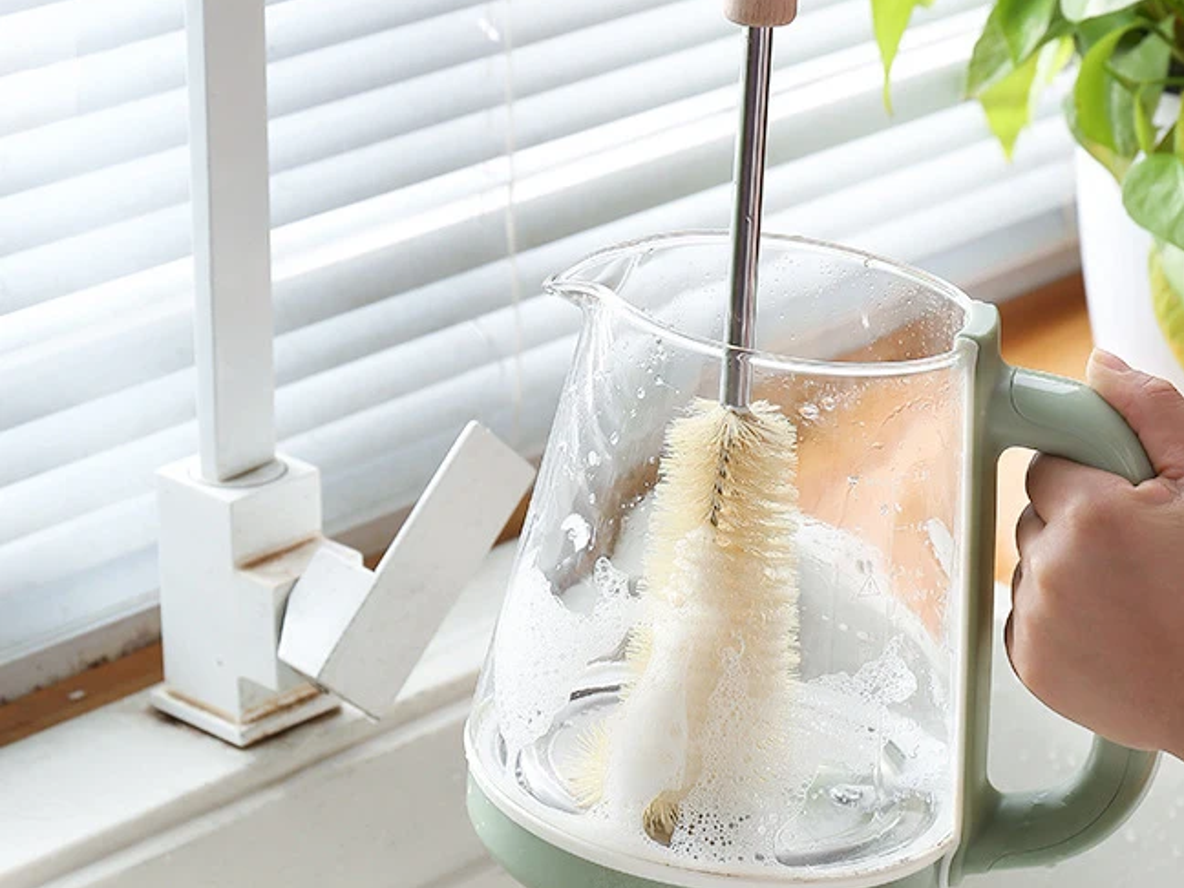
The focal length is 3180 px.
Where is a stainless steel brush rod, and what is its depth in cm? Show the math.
Location: (746, 222)
Opposite edges: (735, 408), (761, 28)
Apparent size = √((761 - 735)² + (408 - 28)²) = 381 px
Real size ≈ 10.4 cm
Depth = focal length · real size / apparent size = 3180 · 10.4 / 381 = 86.8 cm
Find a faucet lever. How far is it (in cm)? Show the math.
Location: (404, 581)
Opposite edges: (317, 680), (510, 450)
Apparent size = √((510 - 317)² + (680 - 450)²) = 300 px
Real size ≈ 10.0 cm
Depth = focal length · real size / apparent size = 3180 · 10.0 / 300 = 106.0 cm
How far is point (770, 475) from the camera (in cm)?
87.1
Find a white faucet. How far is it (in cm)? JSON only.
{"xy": [262, 499], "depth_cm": 107.6}
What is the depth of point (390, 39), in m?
1.212
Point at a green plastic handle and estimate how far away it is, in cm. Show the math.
Location: (1108, 764)
Opposite edges: (987, 304), (1036, 863)
Apparent size = √((1036 - 987)² + (863 - 304)²) = 561 px
Real size ≈ 15.7 cm
Depth = focal length · real size / apparent size = 3180 · 15.7 / 561 = 89.0 cm
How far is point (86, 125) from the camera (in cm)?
111.6
